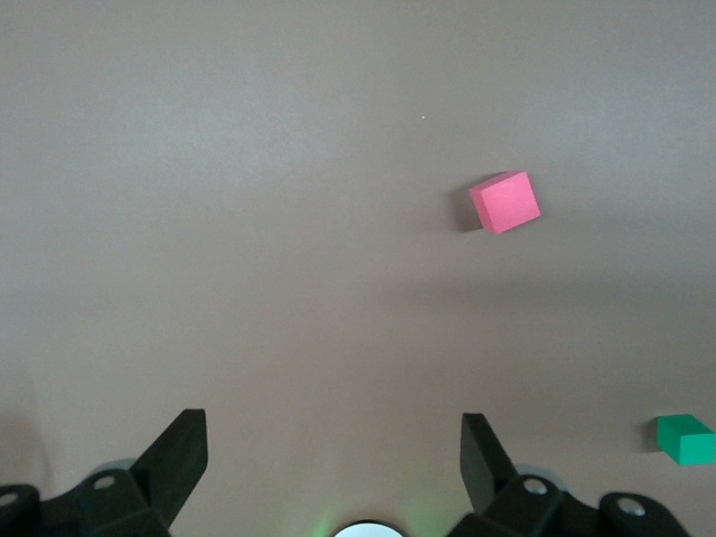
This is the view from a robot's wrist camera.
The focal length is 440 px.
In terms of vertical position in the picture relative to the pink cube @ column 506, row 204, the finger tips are further down.
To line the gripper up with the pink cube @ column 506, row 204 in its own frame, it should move 0.19 m right and 0.11 m up.
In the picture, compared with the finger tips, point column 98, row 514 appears lower.
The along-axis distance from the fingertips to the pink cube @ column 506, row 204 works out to 0.38 m.
